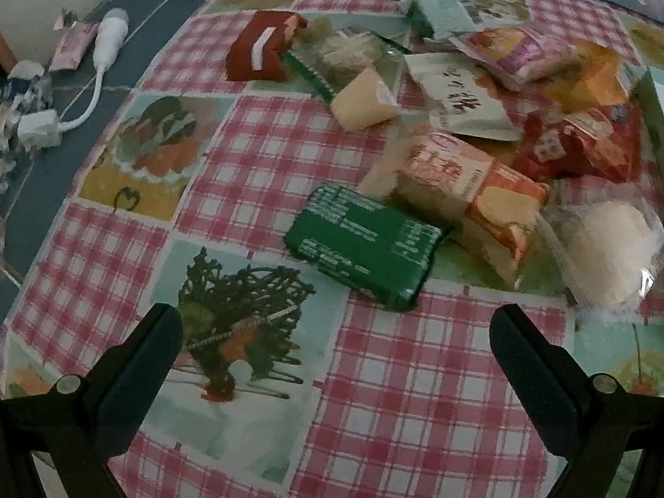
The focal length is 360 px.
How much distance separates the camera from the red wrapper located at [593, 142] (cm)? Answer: 15.5
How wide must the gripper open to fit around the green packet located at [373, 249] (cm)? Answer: 4.4
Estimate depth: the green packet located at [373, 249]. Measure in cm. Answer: 17.3
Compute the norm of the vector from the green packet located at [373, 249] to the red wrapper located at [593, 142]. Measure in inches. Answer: 5.2
